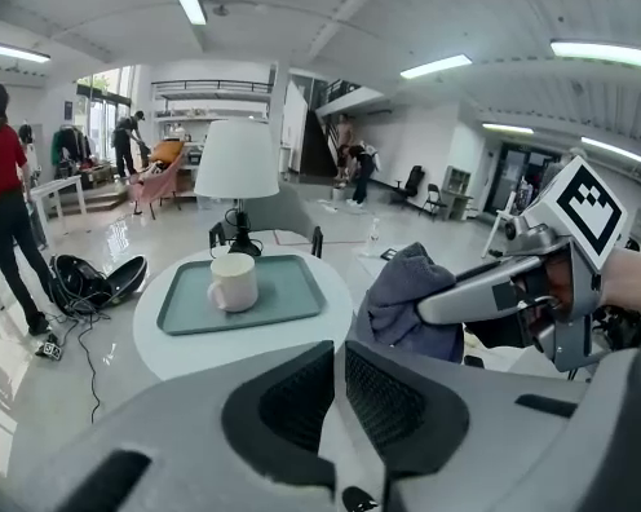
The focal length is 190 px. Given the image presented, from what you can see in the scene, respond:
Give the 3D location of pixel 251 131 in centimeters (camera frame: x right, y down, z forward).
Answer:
(-15.7, -27.3, 37.6)

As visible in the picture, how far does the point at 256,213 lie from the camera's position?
101.4 centimetres

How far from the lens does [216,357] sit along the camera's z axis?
0.941 feet

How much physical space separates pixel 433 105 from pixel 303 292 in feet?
17.605

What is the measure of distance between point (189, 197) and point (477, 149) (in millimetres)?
6524

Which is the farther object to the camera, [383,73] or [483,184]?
[483,184]

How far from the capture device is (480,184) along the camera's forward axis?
13.651 feet

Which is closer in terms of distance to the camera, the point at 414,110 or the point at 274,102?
the point at 274,102

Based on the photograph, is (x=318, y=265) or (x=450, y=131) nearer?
(x=318, y=265)

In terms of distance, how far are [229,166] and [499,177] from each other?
673.9 cm

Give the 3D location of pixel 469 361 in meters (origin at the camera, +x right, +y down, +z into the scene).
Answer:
(0.528, 0.389, 0.542)

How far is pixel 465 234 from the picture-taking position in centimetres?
328.8

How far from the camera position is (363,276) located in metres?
1.098

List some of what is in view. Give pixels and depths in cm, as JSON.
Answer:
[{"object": "table lamp", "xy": [237, 176], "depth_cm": 38.7}, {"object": "mug", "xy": [233, 282], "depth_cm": 34.6}]

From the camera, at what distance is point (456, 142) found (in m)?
3.369

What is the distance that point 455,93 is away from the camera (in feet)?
8.637

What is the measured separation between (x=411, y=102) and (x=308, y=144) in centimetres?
294.6

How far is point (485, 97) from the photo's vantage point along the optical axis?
2.292 meters
